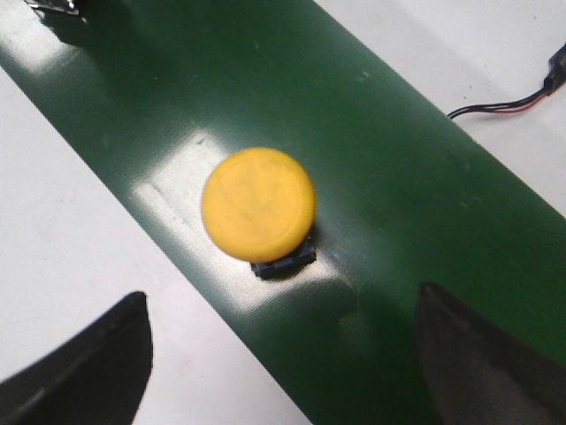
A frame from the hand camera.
### In terms of depth, which comes first from the camera: point (167, 173) or point (226, 371)? Use a full sentence.
In this photo, of point (167, 173) and point (226, 371), the one closer to the camera is point (167, 173).

### Distance between point (491, 48) and point (123, 53) please
Report lengths in millimetres. Use a full sentence.
The Euclidean distance from point (491, 48) to point (123, 53) measures 234 mm.

### Kindly provide the distance between point (227, 52) and point (226, 371). Report lengths in millimetres. Use a full sentence.
Going straight from point (227, 52) to point (226, 371) covers 188 mm.

### I want to know how far point (167, 173) is from point (563, 310). Report lengths in millimetres. Use a full sentence.
The estimated distance from point (563, 310) to point (167, 173) is 196 mm.

### How far off is point (227, 52) from whoever took this picture, in millimetres? Use a full sentence.
The z-distance from the camera to point (227, 52) is 238 mm.

### From this vantage point, how far off is point (563, 310), in millimetres? Use a full sentence.
The distance from the camera to point (563, 310) is 194 mm.

### Which of point (123, 53) or point (424, 366) is the shorter distance from the camera? Use a full sentence.
In the comparison between point (123, 53) and point (424, 366), the closer to the camera is point (424, 366).

### How far into the scene is point (491, 48), counting from the camera, in millimetres? Use a full sentence.
From the viewpoint of this photo, point (491, 48) is 293 mm away.

